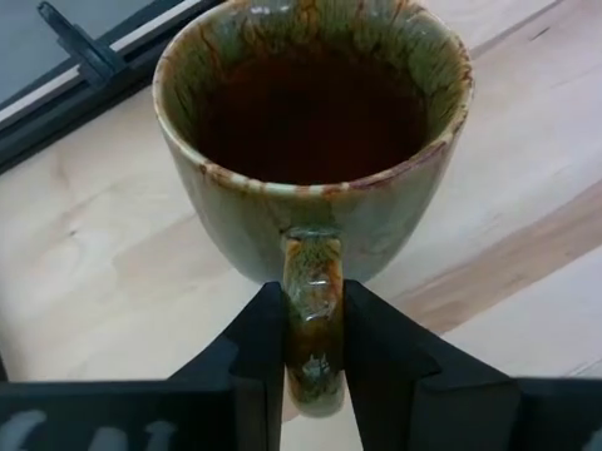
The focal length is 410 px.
Question: Could you tell me the side and height adjustment to line the gripper up with the dark mug seen at x=315, y=139 in m? Answer in JSON. Count right and down as positive.
Answer: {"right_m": 0.007, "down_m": -0.034}

Question: fingertips to the dark mug seen at x=315, y=139, forward component along the gripper's pointing direction only in m? Answer in JSON.
Answer: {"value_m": 0.068}

